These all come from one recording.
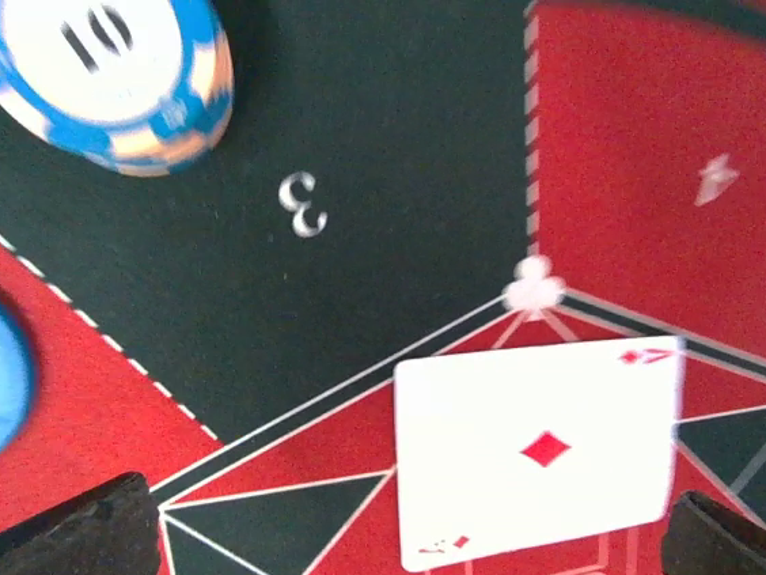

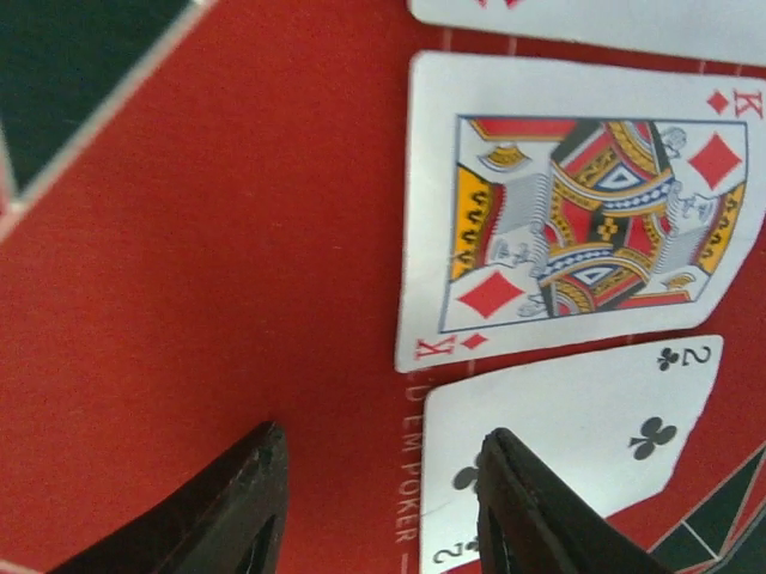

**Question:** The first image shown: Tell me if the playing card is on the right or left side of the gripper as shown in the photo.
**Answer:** right

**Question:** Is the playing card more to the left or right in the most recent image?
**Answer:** right

